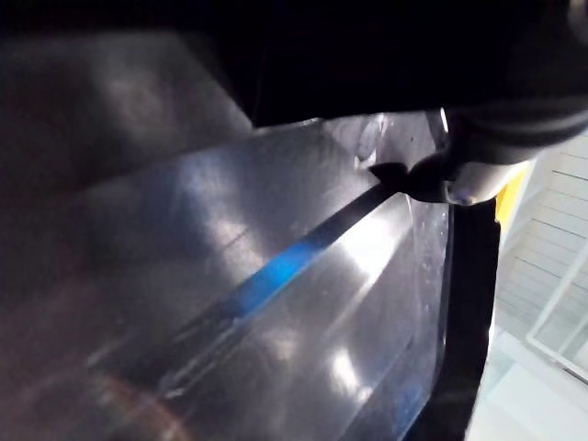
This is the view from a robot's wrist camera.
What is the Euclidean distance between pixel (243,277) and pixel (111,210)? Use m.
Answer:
0.030 m
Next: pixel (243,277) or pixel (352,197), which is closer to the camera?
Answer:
pixel (243,277)
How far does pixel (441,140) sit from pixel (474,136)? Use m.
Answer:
0.069 m
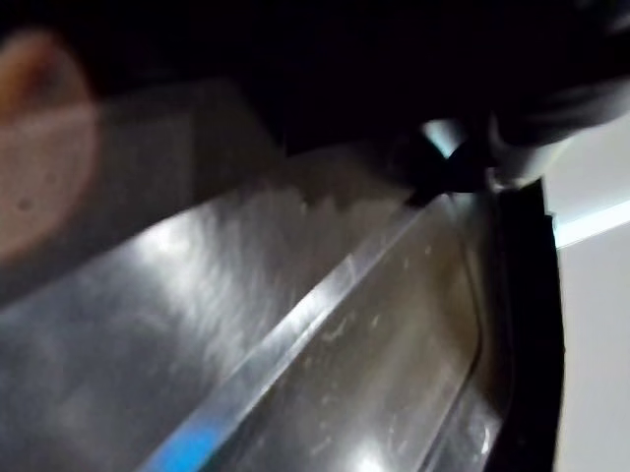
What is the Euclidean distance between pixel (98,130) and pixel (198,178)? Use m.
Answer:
0.018 m
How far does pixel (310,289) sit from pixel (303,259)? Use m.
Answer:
0.008 m
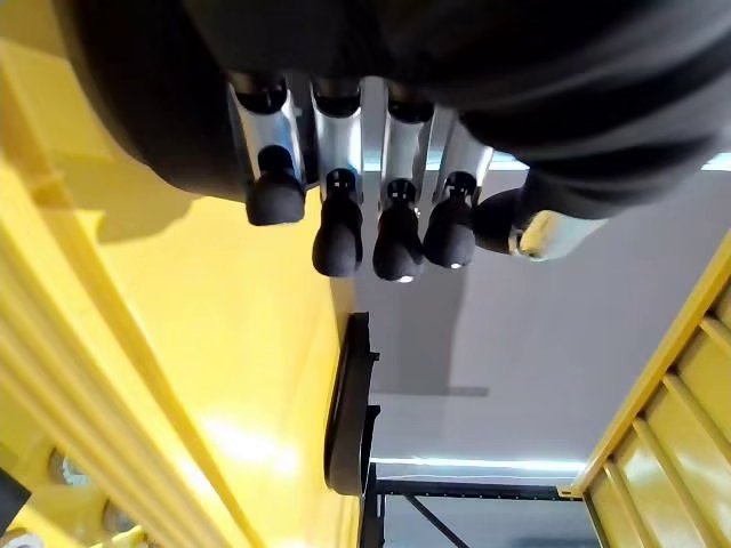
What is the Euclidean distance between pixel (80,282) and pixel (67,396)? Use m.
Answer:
0.043 m
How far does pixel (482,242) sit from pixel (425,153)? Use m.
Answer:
0.031 m
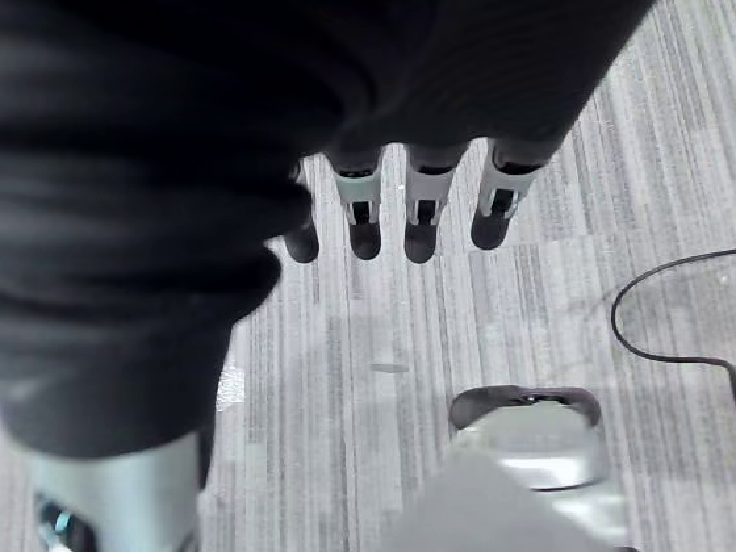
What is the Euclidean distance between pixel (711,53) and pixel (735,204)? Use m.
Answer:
0.235 m
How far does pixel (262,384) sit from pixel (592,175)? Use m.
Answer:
0.596 m
